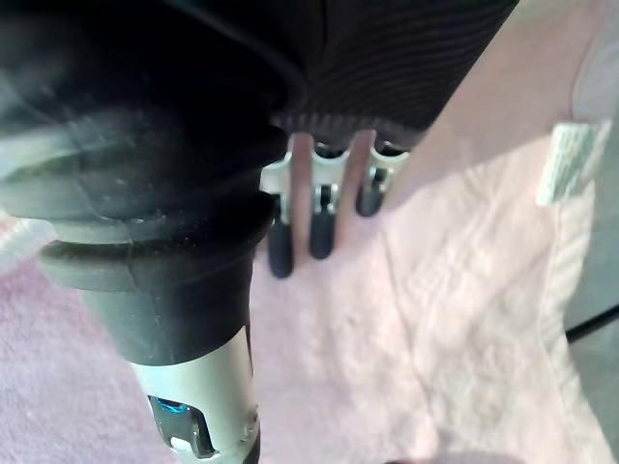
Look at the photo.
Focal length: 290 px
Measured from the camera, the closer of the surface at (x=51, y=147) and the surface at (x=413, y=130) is the surface at (x=51, y=147).
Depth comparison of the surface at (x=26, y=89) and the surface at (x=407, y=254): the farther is the surface at (x=407, y=254).
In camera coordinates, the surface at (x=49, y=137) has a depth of 41 mm.
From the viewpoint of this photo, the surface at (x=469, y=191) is 192 mm away.
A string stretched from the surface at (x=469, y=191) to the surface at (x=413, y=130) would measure 122 mm.
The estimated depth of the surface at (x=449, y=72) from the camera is 70 mm.
